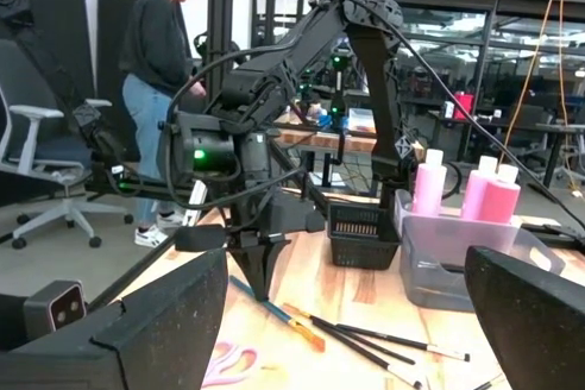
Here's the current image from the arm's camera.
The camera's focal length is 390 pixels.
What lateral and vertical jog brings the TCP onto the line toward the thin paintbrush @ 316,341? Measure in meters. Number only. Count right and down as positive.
[-0.015, 0.231]
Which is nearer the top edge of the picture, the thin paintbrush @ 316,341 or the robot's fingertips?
the robot's fingertips
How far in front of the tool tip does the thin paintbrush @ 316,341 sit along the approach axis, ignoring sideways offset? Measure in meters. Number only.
0.248
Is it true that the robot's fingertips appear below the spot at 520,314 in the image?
no
